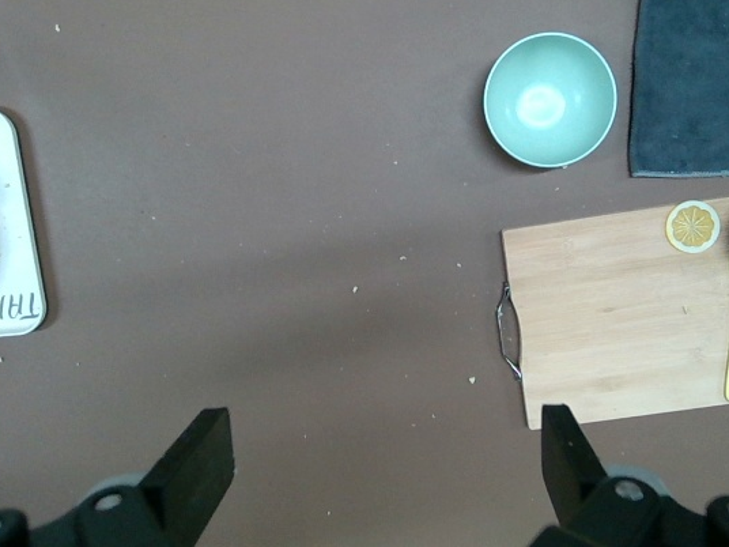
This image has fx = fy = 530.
the green bowl - width = 13 cm.
depth reading for the cutting board = 59 cm.
